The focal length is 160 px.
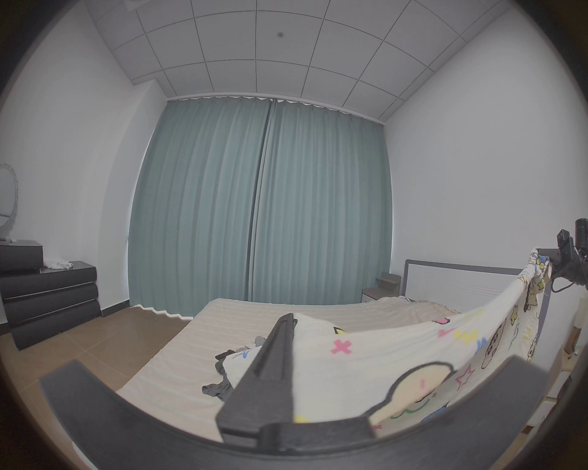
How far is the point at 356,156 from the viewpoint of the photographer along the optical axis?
1872 mm

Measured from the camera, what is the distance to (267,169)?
5.515ft

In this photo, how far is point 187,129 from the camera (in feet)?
5.140

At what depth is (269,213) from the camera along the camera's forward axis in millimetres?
1661

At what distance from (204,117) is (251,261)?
1962 mm

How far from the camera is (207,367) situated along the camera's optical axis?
1.600 feet

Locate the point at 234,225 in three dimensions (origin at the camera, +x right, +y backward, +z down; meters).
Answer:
(-0.621, -1.597, -0.093)

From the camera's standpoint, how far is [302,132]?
178.8 centimetres

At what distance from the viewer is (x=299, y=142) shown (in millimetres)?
1770

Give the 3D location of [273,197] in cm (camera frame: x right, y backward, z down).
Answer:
(-22.1, -167.4, -39.9)

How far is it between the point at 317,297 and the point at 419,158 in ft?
6.495

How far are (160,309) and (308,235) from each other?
78.17 inches

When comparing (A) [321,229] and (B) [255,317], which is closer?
(B) [255,317]

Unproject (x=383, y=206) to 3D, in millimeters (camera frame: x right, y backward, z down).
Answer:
(1177, -1887, -377)

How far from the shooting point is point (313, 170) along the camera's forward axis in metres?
1.765

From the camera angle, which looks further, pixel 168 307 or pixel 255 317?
pixel 168 307

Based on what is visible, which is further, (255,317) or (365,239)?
(365,239)

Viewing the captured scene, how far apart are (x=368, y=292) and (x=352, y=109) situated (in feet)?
8.408

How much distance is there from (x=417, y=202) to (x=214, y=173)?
7.543 ft

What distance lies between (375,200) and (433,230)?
0.812 metres

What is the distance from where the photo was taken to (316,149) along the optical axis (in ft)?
5.891
